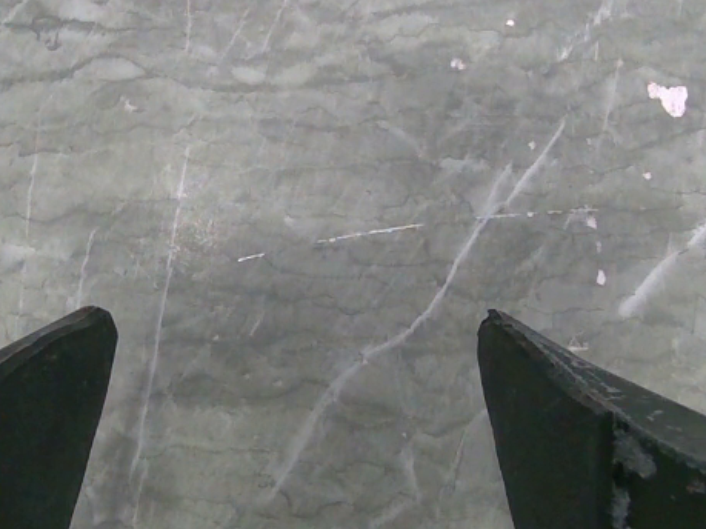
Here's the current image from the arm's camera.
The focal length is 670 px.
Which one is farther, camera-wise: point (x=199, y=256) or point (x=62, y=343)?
point (x=199, y=256)

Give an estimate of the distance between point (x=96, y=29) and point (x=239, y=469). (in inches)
about 5.4 in

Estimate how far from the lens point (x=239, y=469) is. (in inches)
about 6.5 in

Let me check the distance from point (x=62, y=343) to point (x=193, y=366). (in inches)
about 2.2 in

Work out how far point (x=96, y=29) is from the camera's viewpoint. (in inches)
about 7.7 in

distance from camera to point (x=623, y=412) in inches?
about 3.5 in

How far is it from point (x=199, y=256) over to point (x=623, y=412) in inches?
about 4.7 in

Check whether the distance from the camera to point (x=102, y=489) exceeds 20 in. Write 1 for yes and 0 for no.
0

